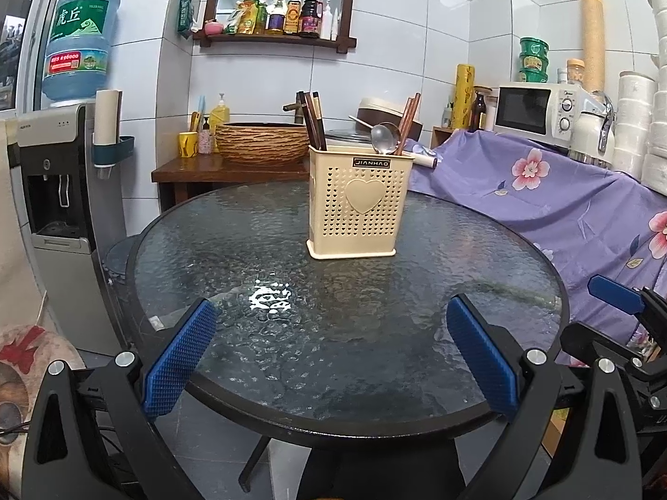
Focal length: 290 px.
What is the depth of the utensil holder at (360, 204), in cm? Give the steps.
Real size ≈ 13.9 cm
Opposite edges: (309, 201), (404, 204)
Apparent size = √((404 - 309)² + (204 - 201)²) = 95 px
Distance = focal length · real size / apparent size = 290 · 13.9 / 95 = 42.4 cm
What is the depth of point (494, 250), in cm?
49.4
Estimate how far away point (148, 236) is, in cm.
42.6
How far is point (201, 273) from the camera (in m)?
0.351
